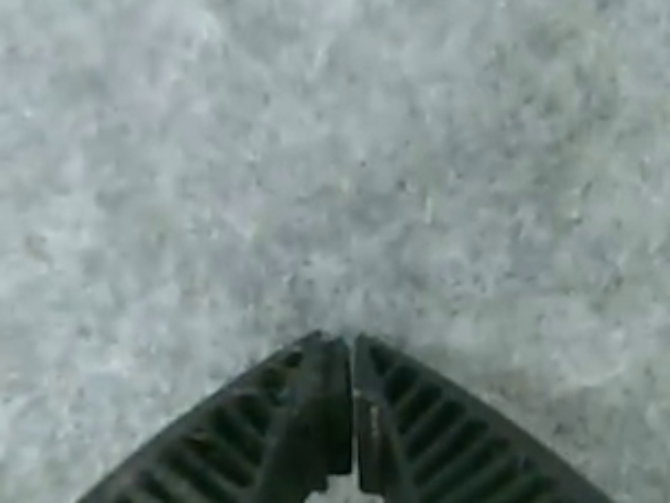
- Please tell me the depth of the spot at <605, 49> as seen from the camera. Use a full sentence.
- The spot at <605, 49> sits 5in from the camera.
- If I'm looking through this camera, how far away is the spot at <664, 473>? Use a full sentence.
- In camera coordinates, the spot at <664, 473> has a depth of 5in.
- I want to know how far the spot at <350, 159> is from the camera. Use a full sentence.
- The spot at <350, 159> lies at roughly 5in from the camera.
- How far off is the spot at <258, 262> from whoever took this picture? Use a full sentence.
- Along the camera's viewing axis, the spot at <258, 262> is 5in out.
